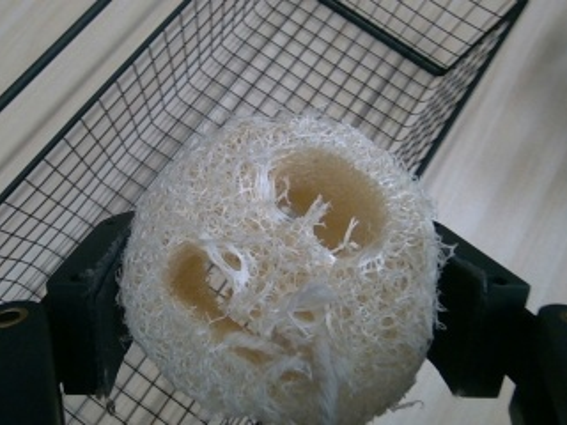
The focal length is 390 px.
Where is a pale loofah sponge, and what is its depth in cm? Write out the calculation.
Location: (282, 252)
Edge pixels: (126, 252), (434, 284)
Apparent size = √((434 − 126)² + (284 − 252)²) = 310 px
True size ≈ 5.8 cm
Distance = focal length × true size ÷ apparent size = 390 × 5.8 ÷ 310 = 7.3 cm
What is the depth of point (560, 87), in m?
0.291
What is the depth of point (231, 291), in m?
0.070
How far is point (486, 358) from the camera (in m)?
0.071
